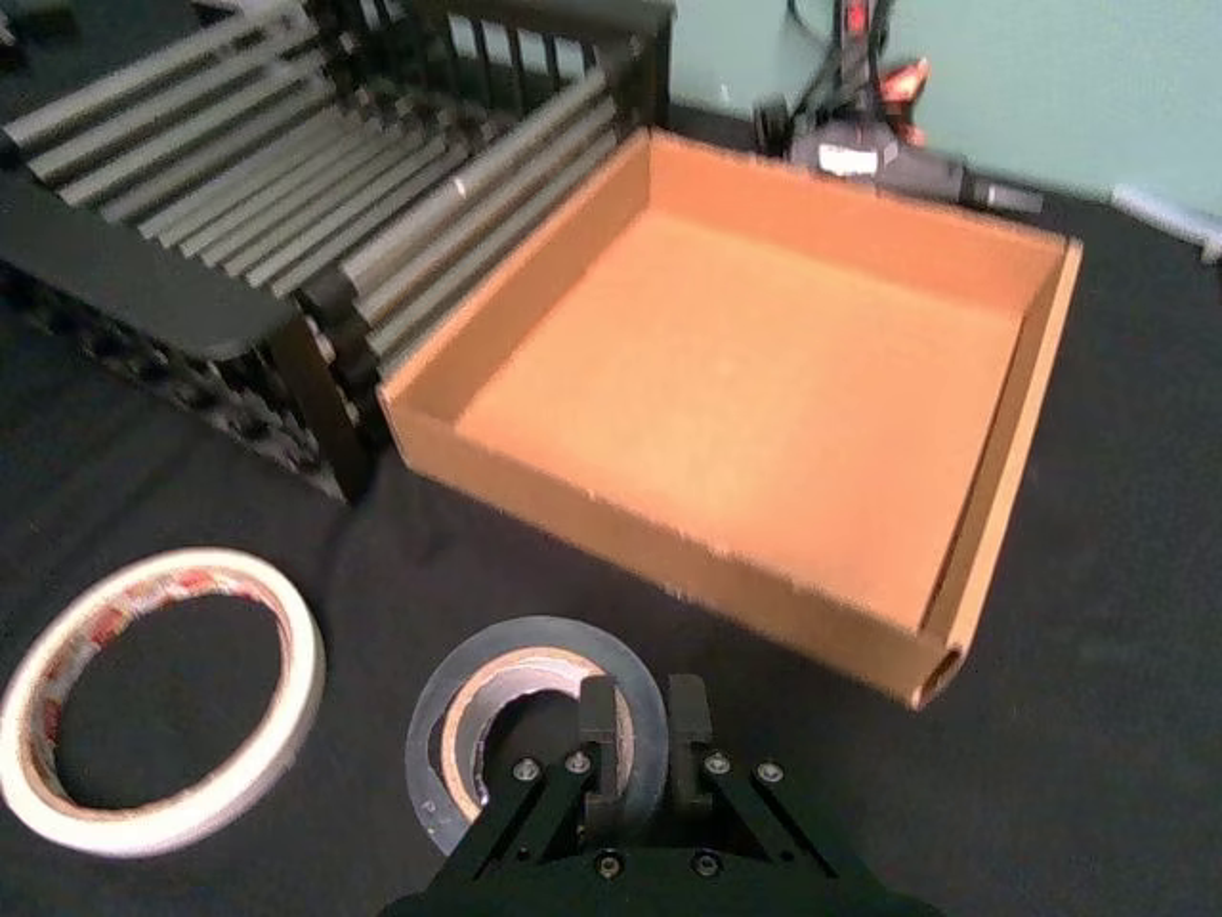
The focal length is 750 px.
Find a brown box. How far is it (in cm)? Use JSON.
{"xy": [753, 377], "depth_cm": 31.1}
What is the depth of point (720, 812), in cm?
14.8
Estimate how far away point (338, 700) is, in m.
0.231
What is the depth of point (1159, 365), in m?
0.309
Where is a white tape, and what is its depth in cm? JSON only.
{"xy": [163, 826], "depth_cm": 20.1}
